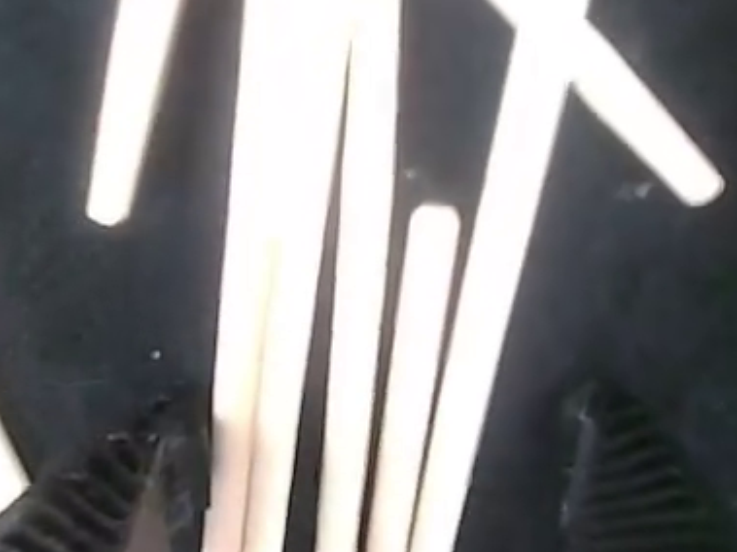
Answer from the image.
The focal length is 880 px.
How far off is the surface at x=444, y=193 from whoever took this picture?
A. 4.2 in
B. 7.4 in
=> A
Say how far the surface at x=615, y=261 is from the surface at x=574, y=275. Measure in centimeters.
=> 0.5 cm
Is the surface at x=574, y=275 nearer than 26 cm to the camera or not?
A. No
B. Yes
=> B
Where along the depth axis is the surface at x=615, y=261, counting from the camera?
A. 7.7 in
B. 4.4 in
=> B
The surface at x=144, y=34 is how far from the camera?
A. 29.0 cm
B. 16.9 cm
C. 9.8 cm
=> C
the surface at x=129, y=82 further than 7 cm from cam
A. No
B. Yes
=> B
